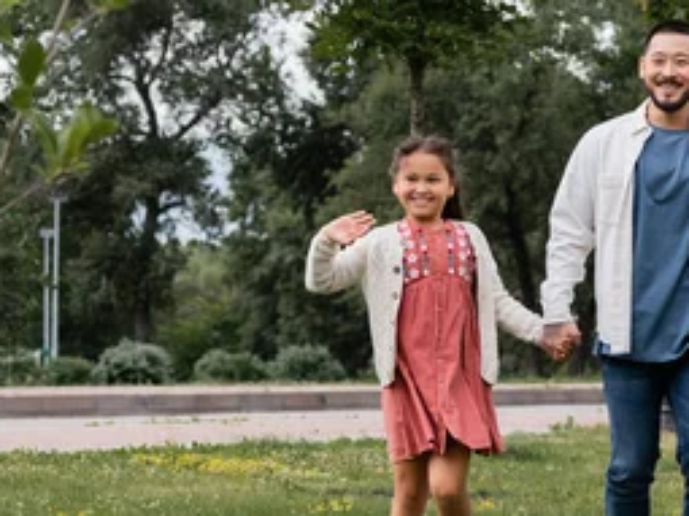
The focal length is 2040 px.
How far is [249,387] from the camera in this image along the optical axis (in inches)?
923

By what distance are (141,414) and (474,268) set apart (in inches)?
586

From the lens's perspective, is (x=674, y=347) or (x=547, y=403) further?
(x=547, y=403)

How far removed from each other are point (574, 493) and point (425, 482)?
175 inches

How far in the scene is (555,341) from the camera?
18.2 ft

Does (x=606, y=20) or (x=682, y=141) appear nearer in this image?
(x=682, y=141)

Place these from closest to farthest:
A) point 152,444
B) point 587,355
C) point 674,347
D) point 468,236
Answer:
point 674,347 < point 468,236 < point 152,444 < point 587,355

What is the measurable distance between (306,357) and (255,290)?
15.0 metres

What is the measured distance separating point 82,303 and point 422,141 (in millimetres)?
44860

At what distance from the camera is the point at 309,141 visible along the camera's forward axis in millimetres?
47931

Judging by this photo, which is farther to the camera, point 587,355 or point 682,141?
point 587,355

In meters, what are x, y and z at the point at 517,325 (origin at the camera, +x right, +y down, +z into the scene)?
(0.52, 0.20, 6.10)

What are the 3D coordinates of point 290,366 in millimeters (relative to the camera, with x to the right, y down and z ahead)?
(-898, 1798, 34023)

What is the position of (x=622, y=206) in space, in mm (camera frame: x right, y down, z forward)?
(731, -135, 5354)

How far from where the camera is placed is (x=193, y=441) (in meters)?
14.9

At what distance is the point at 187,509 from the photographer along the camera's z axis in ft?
30.2

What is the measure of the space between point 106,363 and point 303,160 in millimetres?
16522

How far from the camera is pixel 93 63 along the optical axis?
4599 cm

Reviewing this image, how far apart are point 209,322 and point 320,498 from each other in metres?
62.5

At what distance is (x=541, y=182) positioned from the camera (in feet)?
128

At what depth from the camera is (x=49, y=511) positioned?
29.1 feet

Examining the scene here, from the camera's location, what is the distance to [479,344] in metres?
6.08

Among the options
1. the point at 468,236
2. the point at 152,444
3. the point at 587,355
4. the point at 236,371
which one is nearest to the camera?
the point at 468,236
